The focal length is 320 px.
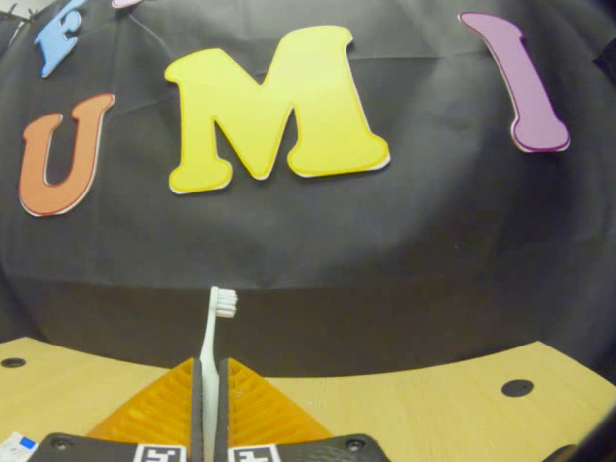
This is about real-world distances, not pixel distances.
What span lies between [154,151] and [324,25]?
399 millimetres

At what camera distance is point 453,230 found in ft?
1.266

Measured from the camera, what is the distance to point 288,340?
40.9 centimetres

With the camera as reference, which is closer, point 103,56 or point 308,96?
point 308,96

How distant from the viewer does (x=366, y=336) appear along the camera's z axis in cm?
40.0

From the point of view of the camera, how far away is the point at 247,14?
472 mm

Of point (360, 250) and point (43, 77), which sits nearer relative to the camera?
point (360, 250)

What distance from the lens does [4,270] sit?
47.0 centimetres

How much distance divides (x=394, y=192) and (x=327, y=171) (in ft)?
0.312

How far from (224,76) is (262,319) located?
441 millimetres

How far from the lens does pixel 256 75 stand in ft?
1.492

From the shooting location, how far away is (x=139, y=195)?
0.460 meters

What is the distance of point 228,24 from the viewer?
1.556 ft

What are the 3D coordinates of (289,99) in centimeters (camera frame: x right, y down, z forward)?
(-1.6, -22.3, 44.0)

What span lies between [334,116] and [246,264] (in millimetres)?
264

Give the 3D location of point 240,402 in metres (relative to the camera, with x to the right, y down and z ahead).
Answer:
(-0.020, 0.072, 0.099)

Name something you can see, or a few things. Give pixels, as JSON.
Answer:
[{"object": "toothbrush", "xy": [210, 345]}, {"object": "desktop", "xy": [516, 388]}]
